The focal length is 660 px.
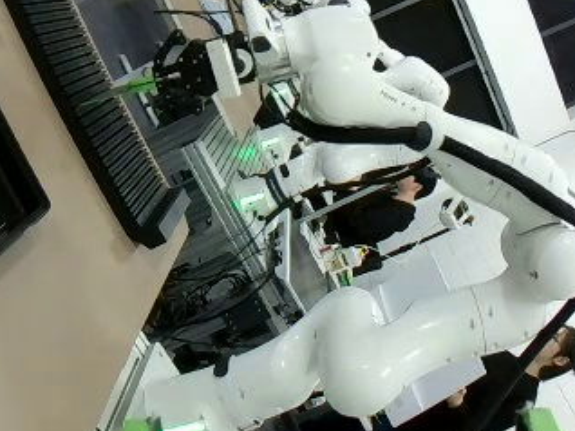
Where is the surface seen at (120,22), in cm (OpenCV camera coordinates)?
(-107.9, -122.1, 396.6)

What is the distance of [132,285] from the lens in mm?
853

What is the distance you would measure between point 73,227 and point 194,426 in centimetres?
38.5

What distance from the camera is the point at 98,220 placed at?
0.840m

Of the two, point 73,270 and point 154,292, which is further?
point 154,292

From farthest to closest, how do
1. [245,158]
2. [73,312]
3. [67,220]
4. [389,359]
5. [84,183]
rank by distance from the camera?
[245,158] → [389,359] → [84,183] → [67,220] → [73,312]

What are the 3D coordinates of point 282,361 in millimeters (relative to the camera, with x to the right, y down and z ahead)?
(-8, 220, 972)

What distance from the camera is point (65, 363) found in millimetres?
629

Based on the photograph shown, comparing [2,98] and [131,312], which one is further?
[131,312]

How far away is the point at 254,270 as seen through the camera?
209.7cm

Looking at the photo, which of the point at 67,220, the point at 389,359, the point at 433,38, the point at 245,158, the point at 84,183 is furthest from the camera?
the point at 433,38

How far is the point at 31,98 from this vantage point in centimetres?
78.2

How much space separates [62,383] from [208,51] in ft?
1.436

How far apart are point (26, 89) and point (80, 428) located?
1.384ft

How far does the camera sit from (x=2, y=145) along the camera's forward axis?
64.6 centimetres

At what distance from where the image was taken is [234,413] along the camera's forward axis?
0.976 meters

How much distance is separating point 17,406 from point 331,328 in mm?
532

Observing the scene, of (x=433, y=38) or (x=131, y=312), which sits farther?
(x=433, y=38)

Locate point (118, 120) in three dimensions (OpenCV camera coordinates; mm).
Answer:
(-262, -146, 981)

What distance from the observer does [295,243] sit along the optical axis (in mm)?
2455

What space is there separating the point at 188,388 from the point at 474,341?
17.38 inches

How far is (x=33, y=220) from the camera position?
0.631 m

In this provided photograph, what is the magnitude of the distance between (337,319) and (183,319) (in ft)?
5.501
